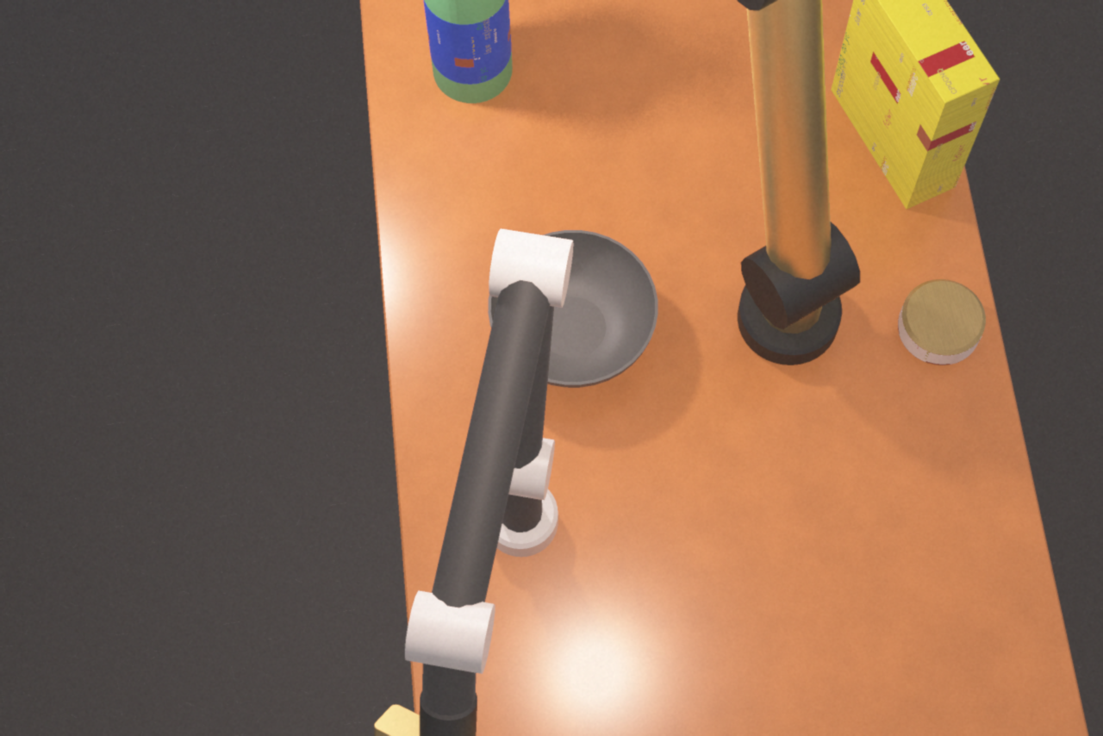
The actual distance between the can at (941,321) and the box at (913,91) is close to 0.24 metres.
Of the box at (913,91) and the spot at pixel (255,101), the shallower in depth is the box at (913,91).
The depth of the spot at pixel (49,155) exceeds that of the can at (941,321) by 1.20 metres.
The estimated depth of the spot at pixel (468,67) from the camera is 1.93 metres.
